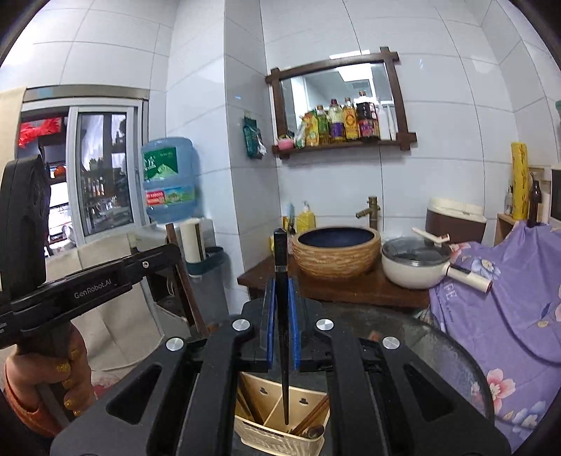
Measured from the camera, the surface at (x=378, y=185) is 1.006 m away.
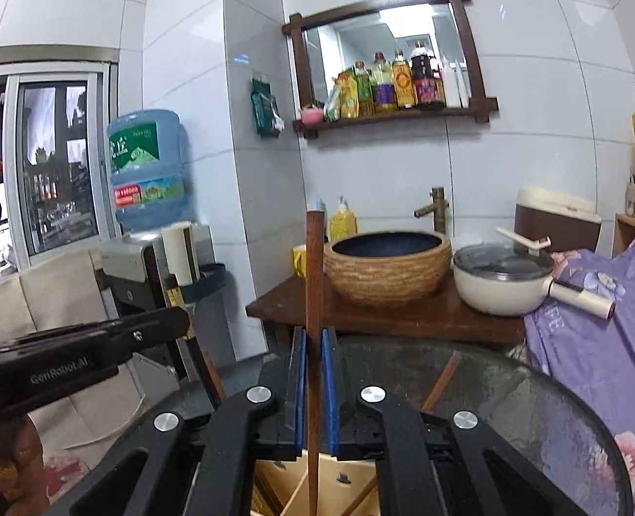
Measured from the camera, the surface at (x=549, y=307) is 0.560 m away.
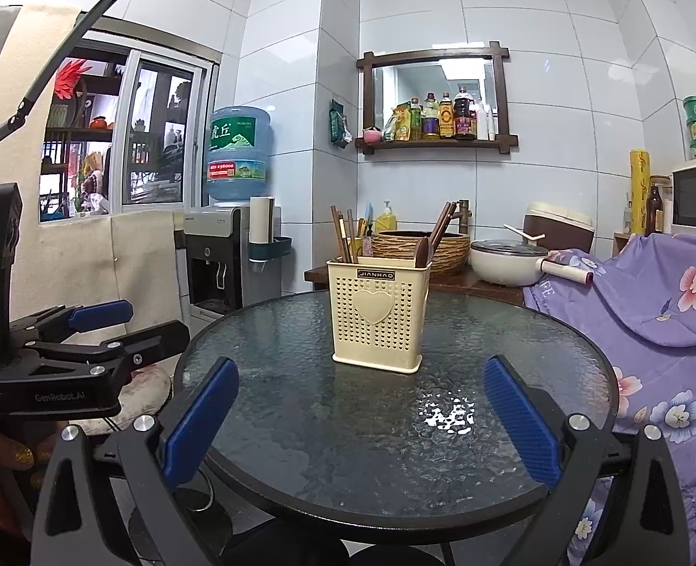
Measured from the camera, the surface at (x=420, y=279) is 0.393 m away.
